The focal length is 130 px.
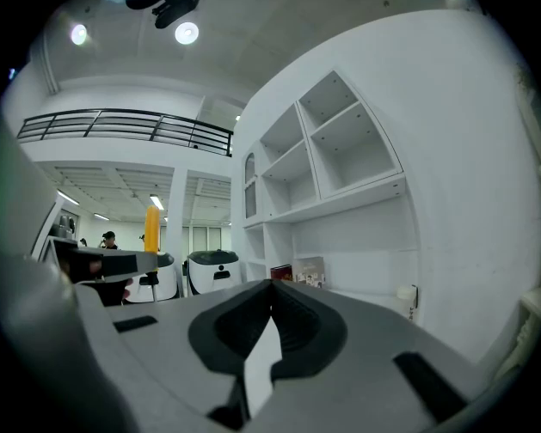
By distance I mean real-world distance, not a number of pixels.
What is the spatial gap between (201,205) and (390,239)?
4764 millimetres

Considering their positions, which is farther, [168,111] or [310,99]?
[168,111]

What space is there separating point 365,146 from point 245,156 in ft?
3.111

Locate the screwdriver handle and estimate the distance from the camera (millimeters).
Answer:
(151, 226), 145 millimeters

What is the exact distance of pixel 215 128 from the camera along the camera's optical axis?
2640mm

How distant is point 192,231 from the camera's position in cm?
532.6

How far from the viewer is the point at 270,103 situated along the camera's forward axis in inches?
54.19

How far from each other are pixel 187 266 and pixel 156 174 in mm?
2320

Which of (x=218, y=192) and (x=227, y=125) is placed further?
(x=227, y=125)

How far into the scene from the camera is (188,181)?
8.535 ft

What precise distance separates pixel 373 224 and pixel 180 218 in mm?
2278

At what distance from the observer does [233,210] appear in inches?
84.97

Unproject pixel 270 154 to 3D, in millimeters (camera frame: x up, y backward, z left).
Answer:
(503, -984, 0)

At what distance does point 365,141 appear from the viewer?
520 millimetres

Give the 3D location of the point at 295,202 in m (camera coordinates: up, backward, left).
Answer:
(0.104, -0.935, -0.183)

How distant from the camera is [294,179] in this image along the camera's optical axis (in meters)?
0.950

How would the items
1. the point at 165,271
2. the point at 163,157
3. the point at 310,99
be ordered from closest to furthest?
the point at 310,99, the point at 165,271, the point at 163,157

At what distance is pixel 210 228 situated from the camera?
576.5cm
